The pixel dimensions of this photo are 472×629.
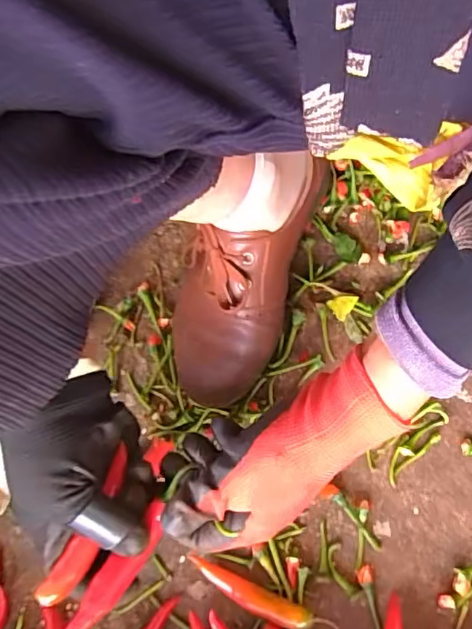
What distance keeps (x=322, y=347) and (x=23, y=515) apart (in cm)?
24.2

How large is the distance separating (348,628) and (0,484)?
10.88 inches

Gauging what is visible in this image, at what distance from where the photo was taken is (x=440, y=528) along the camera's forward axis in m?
0.400

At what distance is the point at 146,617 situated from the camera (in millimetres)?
430

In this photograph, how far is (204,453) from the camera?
393mm

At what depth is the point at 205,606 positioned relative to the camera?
0.421m

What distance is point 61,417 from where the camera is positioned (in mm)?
336

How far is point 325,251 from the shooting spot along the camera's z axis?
0.493 metres

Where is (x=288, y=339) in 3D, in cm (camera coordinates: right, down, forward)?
(4.9, 2.2, 47.0)

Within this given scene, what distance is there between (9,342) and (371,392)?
0.172 m

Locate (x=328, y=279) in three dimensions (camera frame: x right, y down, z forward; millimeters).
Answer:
(85, -29, 481)

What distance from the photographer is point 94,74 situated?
0.154 meters

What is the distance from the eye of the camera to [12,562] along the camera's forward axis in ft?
1.508

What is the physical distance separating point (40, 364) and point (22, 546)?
252mm

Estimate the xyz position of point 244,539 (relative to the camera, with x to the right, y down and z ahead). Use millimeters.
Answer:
(9, 134, 333)

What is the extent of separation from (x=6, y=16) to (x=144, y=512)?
0.295 m

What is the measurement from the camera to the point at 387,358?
0.926ft
